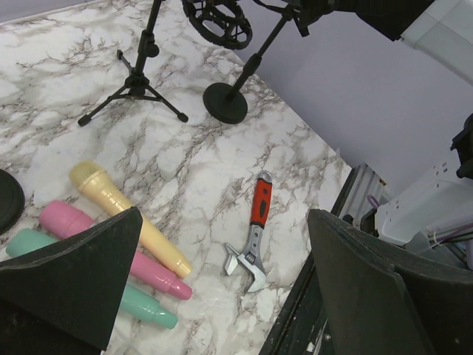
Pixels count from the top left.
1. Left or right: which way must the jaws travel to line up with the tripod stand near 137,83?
left
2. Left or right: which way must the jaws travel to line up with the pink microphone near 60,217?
left
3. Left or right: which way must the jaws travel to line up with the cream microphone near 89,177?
left
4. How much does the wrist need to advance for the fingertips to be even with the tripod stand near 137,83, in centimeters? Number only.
37.6
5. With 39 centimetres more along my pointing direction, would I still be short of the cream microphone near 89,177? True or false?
False.
